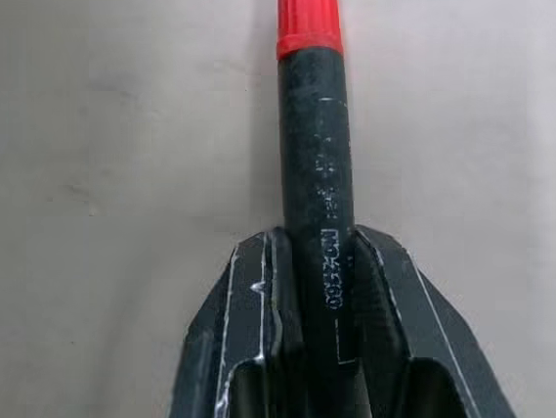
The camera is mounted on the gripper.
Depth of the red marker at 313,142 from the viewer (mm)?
About 89 mm.
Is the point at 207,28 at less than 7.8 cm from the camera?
No.
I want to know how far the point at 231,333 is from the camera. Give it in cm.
About 6.1 cm.
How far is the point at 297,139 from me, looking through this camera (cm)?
About 9.0 cm.
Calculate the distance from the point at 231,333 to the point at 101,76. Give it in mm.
About 85 mm.
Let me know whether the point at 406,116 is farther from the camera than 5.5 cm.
Yes.
